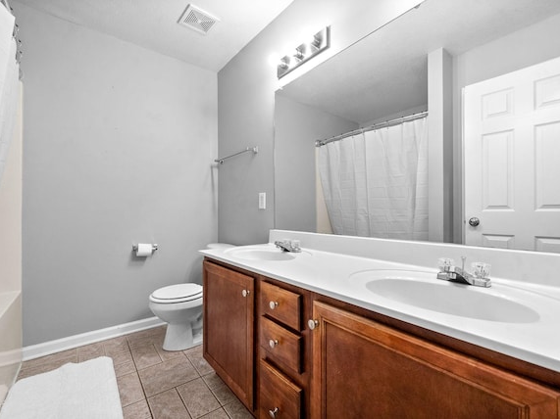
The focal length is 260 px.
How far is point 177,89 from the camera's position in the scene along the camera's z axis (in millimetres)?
2412

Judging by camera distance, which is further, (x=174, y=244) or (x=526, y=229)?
(x=174, y=244)

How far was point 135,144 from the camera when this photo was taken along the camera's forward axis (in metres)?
2.21

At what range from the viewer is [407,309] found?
0.65 meters

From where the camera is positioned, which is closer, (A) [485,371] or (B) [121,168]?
(A) [485,371]

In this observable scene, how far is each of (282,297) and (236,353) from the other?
504 millimetres

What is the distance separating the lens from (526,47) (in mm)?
862

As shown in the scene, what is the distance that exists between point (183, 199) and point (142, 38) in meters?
1.34

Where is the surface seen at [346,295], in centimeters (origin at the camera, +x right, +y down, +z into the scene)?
(19, 25, 77)

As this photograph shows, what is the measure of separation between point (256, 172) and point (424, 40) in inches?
53.8

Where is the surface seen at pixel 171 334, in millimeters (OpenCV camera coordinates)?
(-792, 908, 1923)

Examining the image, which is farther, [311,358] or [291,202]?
[291,202]

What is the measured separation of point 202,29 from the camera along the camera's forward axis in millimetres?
2042

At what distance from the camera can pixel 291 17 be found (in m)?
1.81

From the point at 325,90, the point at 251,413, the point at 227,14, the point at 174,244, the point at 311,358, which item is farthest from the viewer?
the point at 174,244

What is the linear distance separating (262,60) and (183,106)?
860 millimetres

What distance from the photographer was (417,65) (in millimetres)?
1152

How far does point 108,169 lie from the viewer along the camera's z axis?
210 centimetres

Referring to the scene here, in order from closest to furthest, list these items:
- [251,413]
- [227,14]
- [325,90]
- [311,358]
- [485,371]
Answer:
[485,371] → [311,358] → [251,413] → [325,90] → [227,14]

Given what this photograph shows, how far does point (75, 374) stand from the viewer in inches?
62.5

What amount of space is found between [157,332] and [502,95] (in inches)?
103

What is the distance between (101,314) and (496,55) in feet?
9.15

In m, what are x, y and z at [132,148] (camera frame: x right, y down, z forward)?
(-1.22, -0.51, 2.20)
